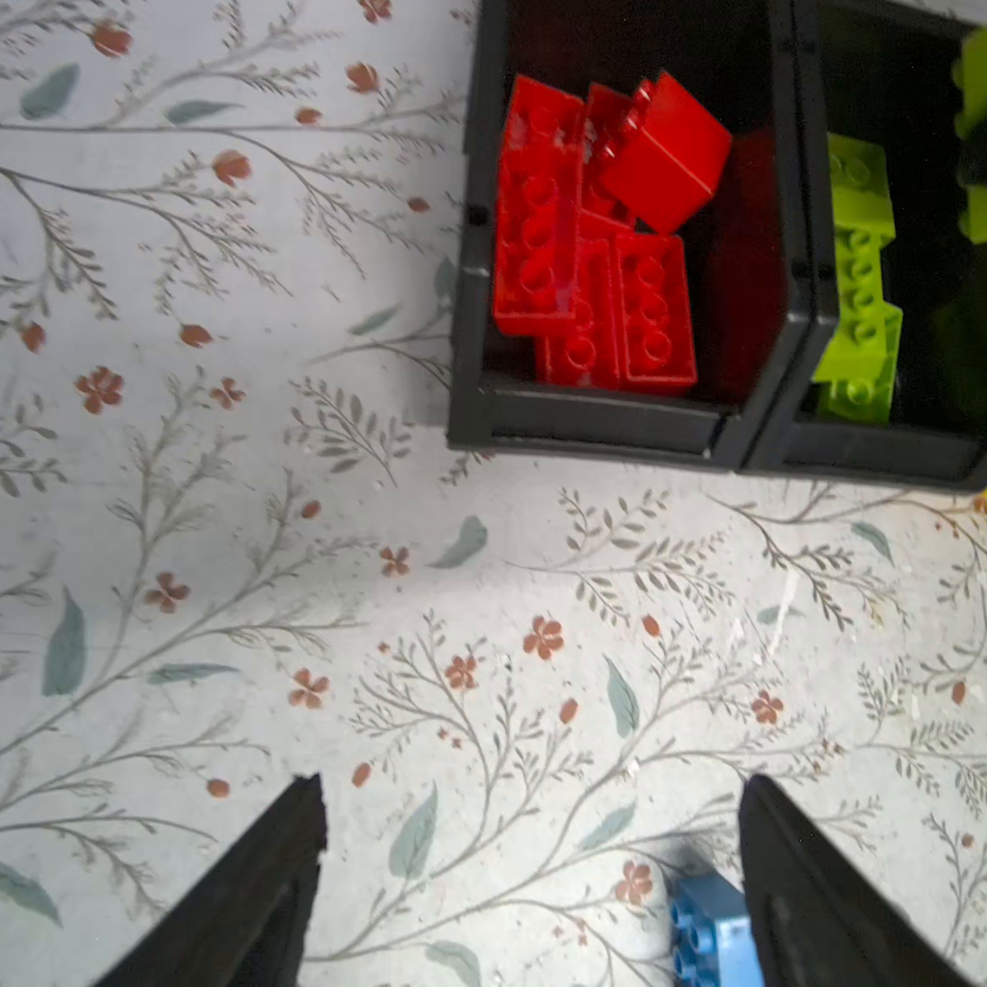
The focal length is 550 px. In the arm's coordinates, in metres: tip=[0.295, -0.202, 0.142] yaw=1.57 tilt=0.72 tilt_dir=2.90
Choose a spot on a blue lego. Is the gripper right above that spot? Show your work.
Blue lego: at (713, 932)
Spot straight below the gripper: (461, 705)
Error right in the image ≈ 0.086 m
Error up in the image ≈ -0.070 m
Image right, in the arm's axes = (cos(yaw), sin(yaw)) = (cos(1.57), sin(1.57)) = (0.001, 1.000)
Image up, in the arm's axes = (-sin(yaw), cos(yaw)) = (-1.000, 0.001)
Move = error right × image right + error up × image up = 0.086 × (0.001, 1.000) + (-0.070) × (-1.000, 0.001) = (0.070, 0.086) m
New position = tip + move = (0.295, -0.202) + (0.070, 0.086) = (0.365, -0.116) m
Distance to move = √(0.070² + 0.086²) = 0.111 m
Lined up (within 0.02 m)? 0.111 ≥ 0.02, so no
